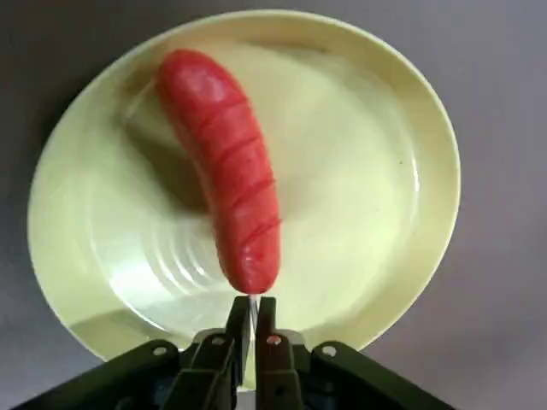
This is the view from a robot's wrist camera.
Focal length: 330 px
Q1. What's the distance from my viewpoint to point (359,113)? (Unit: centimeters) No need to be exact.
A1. 15 centimeters

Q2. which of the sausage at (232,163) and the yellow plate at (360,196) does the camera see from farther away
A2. the yellow plate

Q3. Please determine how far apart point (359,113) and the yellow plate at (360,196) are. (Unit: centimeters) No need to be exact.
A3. 4 centimeters

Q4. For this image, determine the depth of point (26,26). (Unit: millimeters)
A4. 109 millimeters

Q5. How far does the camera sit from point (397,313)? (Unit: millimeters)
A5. 186 millimeters

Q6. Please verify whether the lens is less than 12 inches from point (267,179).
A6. yep

